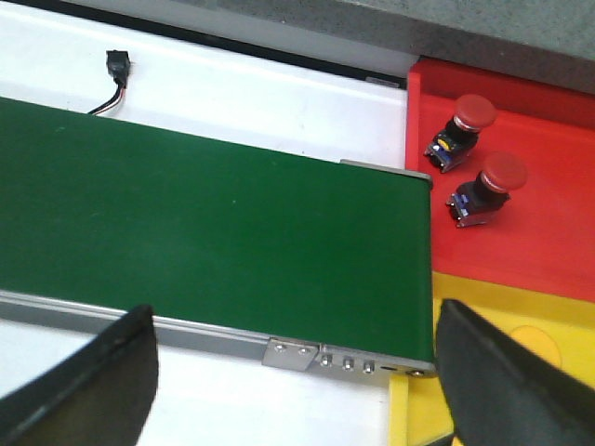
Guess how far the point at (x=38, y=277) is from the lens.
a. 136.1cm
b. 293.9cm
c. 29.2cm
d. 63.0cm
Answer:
c.
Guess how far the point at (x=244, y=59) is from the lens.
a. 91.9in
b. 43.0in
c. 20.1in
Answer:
c.
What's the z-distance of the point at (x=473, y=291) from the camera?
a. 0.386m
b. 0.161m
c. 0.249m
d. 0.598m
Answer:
a.
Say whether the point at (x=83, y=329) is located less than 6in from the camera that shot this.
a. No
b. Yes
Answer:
a.
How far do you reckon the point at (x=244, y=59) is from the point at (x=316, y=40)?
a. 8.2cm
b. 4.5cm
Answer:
a.
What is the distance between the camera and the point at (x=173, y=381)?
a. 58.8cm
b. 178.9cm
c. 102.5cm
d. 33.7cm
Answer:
d.
